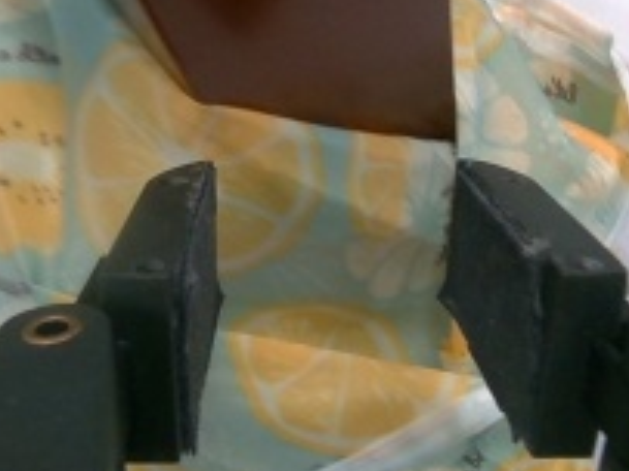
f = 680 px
[INFO] camera depth of the spot at pixel (x=395, y=20): 12.8 cm
[INFO] the spot at pixel (x=546, y=137) to the spot at pixel (x=512, y=271) dist: 7.8 cm
[INFO] the spot at pixel (x=546, y=137) vs the spot at pixel (x=512, y=271) nearer: The spot at pixel (x=512, y=271)
[INFO] the spot at pixel (x=94, y=339) distance to camera: 6.8 cm
[INFO] the spot at pixel (x=147, y=196) observed depth: 9.4 cm
[INFO] measured depth of the spot at pixel (x=416, y=119): 14.9 cm
[INFO] est. distance the spot at pixel (x=147, y=196) to the spot at pixel (x=94, y=339): 3.0 cm
